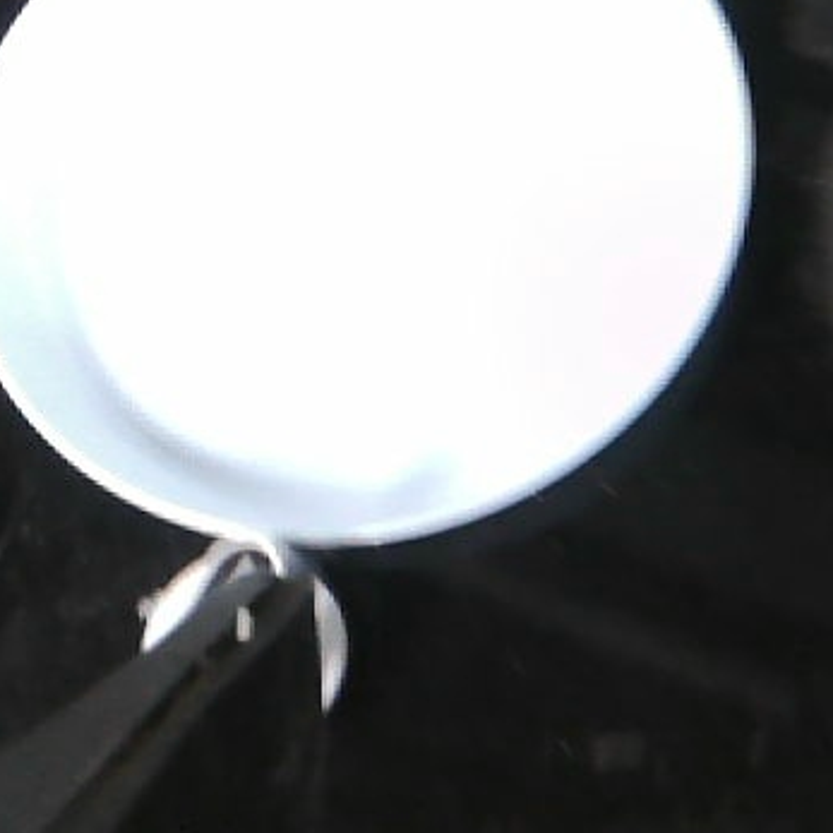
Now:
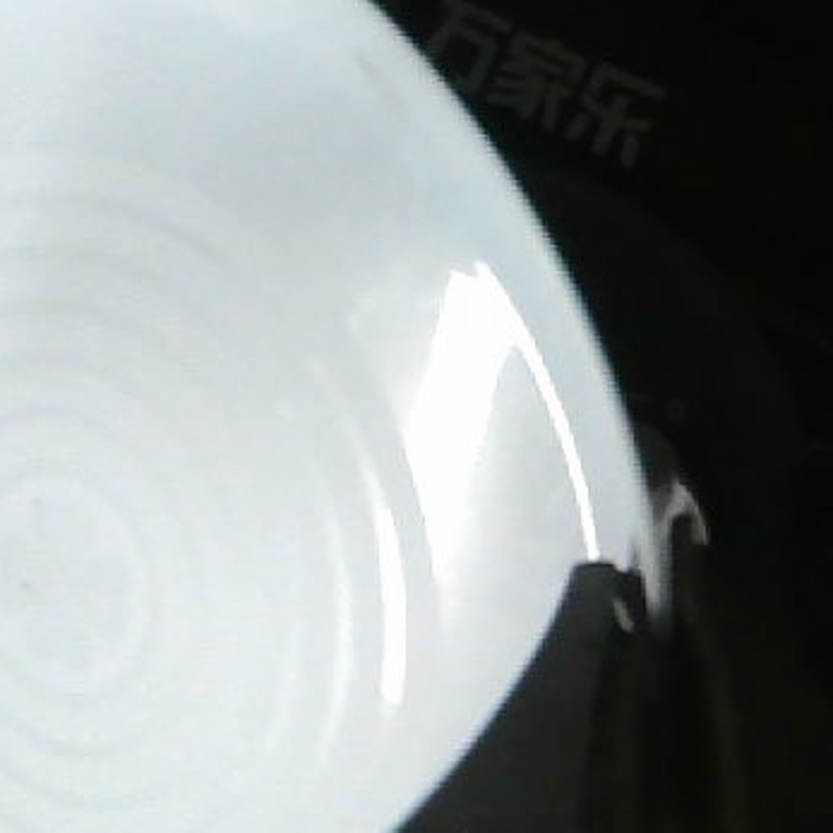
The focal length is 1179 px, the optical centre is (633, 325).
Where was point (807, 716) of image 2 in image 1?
on the gripper
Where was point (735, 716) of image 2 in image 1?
on the gripper
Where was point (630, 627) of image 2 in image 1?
on the gripper
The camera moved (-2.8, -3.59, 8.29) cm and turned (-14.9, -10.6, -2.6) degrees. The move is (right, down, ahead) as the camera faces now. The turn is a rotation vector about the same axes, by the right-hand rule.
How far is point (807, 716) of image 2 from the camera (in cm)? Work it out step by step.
Same point in image 1: it moves with the camera, so can't triangulate
Depth by eye ≈ 8.3 cm
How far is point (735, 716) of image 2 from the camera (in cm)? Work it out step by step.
Same point in image 1: it moves with the camera, so can't triangulate
Depth by eye ≈ 8.3 cm
